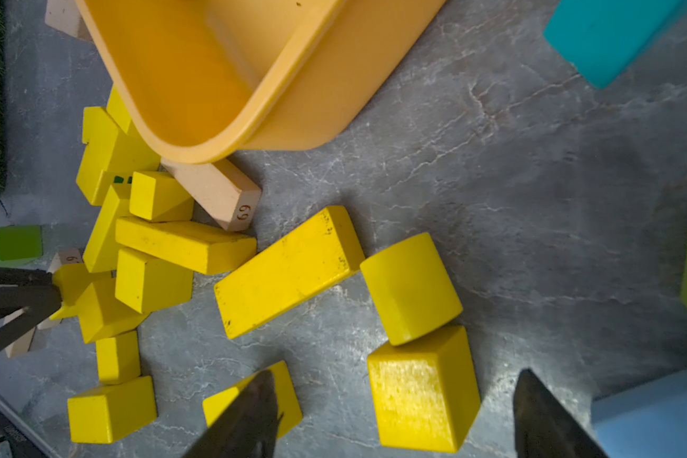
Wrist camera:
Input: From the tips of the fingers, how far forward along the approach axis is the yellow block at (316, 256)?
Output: Looks like 68 mm.
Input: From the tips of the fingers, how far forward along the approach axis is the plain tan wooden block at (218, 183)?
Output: Looks like 112 mm.
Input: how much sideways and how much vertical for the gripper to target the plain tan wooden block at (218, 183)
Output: 96 mm to the left and 5 mm up to line up with the plain tan wooden block at (218, 183).
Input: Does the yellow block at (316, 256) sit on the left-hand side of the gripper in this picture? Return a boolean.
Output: True
